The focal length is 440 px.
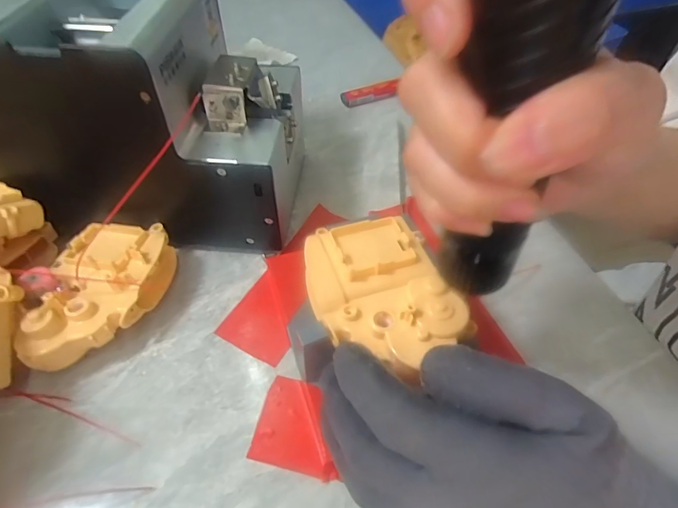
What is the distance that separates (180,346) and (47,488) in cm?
9.2

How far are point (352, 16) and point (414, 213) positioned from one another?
398mm

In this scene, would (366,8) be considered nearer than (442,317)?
No

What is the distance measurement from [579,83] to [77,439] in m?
0.275

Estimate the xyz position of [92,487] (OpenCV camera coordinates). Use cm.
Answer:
(-12.3, 11.6, 21.7)

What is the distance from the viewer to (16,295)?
0.232 m

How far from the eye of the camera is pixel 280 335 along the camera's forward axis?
27.2cm

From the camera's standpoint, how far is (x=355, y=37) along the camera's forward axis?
1.860ft

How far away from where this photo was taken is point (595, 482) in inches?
6.06

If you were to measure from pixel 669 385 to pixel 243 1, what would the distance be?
63.7cm

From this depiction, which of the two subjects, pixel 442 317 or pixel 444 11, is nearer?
pixel 444 11

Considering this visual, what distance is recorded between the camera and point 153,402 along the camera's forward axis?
246 mm

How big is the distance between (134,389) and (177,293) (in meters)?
0.069

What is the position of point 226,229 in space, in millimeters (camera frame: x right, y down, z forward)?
(-84, -18, 327)

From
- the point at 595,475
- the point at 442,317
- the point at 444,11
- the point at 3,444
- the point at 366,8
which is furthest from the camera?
the point at 366,8

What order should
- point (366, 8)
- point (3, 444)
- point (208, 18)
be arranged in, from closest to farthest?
1. point (3, 444)
2. point (208, 18)
3. point (366, 8)

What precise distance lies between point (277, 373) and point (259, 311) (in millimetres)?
44

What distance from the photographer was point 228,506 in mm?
212

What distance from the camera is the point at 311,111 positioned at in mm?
444

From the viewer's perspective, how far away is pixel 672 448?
227 millimetres

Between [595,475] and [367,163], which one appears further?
[367,163]

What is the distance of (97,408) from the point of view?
0.244m

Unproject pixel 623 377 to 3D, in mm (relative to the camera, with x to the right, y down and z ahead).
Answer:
(167, 73, 257)
